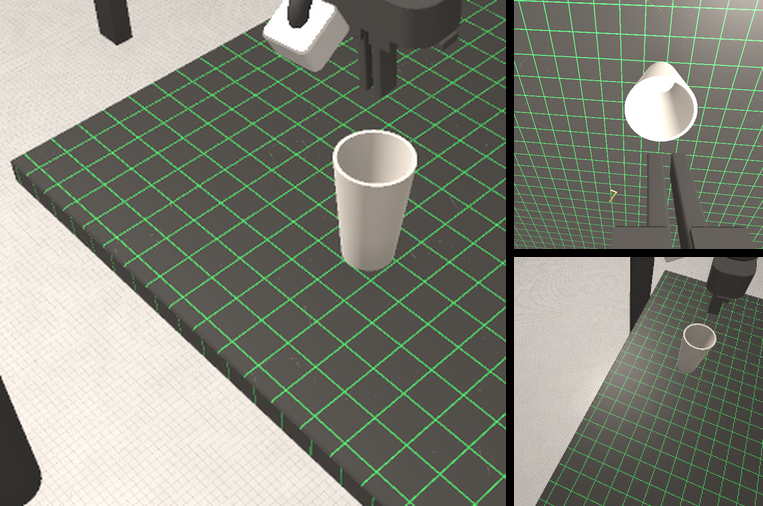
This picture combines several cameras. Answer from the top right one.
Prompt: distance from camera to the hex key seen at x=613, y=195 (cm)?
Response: 39.3 cm

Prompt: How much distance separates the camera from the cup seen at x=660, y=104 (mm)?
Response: 230 mm

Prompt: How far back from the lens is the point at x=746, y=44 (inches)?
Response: 8.6 in

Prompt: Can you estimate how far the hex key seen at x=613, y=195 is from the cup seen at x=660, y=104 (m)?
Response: 0.258 m

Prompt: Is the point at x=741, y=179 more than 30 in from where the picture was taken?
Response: No

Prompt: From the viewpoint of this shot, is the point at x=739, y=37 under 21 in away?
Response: Yes

